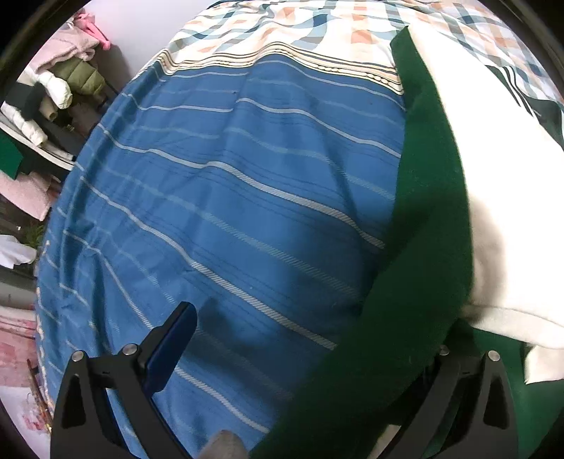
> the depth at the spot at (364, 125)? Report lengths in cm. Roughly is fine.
14
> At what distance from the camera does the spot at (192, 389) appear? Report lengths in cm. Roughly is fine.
10
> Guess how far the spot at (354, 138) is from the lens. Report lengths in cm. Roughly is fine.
14
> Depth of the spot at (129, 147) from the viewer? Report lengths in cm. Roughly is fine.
19
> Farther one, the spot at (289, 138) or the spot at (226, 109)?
spot at (226, 109)
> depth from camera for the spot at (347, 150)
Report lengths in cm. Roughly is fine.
13
